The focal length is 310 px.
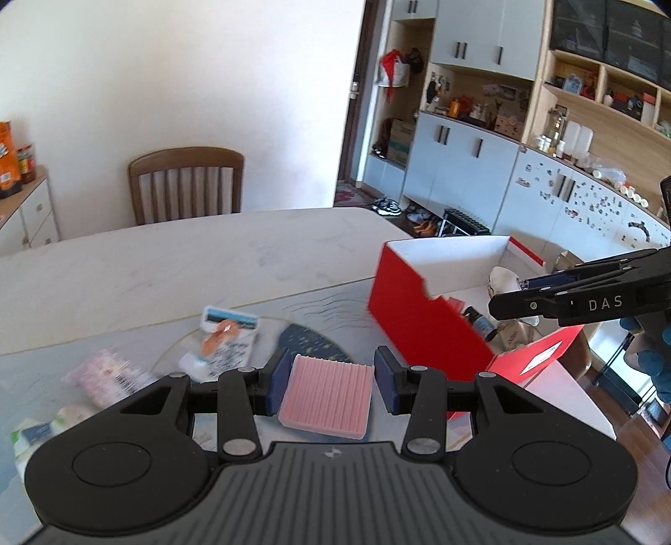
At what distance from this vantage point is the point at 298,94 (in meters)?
1.158

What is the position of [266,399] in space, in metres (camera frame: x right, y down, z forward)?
(-0.022, 0.040, 0.098)

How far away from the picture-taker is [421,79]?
248.9cm

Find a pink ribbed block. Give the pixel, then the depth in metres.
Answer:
[326, 396], 0.142 metres

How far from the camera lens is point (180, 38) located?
79.1 cm

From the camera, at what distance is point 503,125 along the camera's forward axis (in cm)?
188.0

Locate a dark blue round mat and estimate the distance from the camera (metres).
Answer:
[310, 342], 0.393 metres

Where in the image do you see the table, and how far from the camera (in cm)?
(168, 260), 48.9 cm

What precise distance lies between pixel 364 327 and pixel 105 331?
35.9cm

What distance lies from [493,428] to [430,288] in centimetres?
45.3

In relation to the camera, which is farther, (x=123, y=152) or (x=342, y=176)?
(x=342, y=176)

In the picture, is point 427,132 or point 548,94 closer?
point 548,94

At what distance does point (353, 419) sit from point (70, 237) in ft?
4.609

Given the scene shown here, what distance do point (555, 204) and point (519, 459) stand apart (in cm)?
211.5

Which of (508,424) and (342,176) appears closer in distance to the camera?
(508,424)

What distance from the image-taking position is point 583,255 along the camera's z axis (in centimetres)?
146.5

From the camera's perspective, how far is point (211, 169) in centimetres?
112.0

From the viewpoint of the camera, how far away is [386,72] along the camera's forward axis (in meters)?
2.560

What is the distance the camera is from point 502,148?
1824 millimetres

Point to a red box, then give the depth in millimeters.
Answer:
(420, 319), 351 millimeters

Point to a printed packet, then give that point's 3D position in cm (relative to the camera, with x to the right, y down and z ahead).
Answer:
(229, 342), at (-12.1, 7.2, 35.3)

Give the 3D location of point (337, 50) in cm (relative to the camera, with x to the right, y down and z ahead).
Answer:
(2.0, -99.5, 109.7)

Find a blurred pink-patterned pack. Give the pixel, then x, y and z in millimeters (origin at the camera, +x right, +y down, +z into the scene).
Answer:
[109,375], at (-221, 94, 245)
